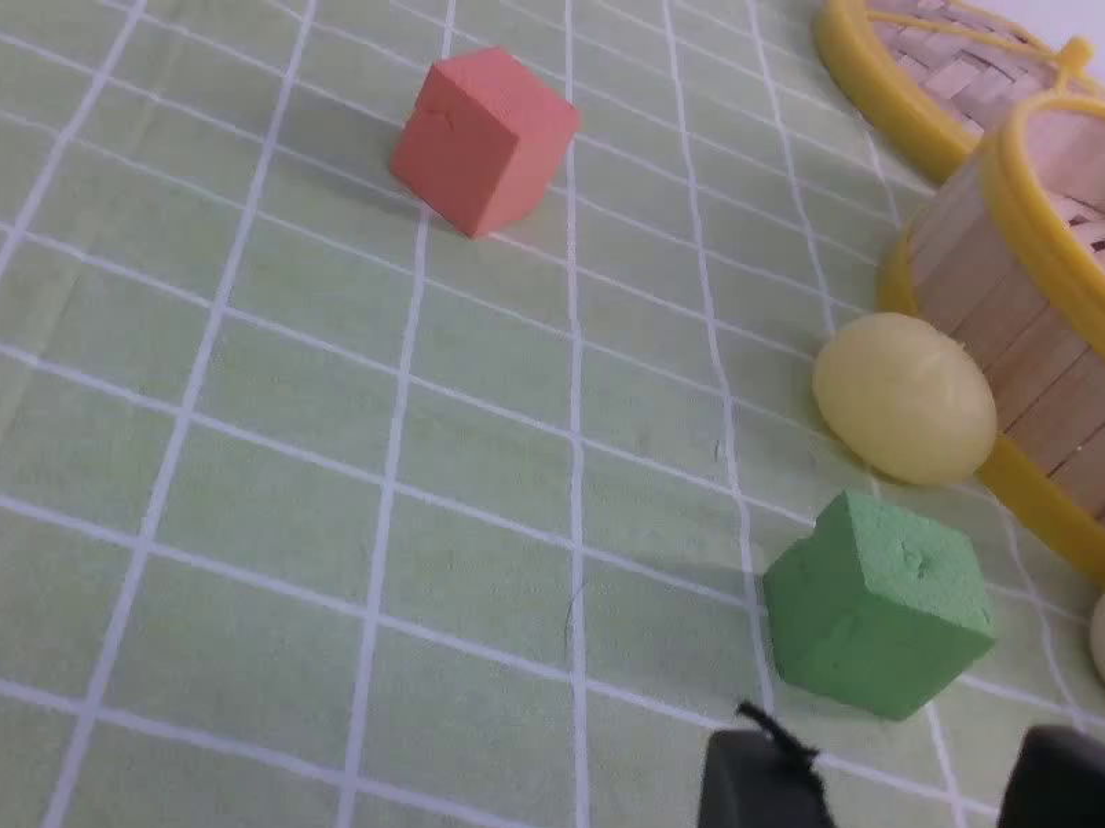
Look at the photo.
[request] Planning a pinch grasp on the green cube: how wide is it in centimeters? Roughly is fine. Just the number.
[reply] 5
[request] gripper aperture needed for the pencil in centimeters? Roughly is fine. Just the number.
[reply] No pencil in this image.
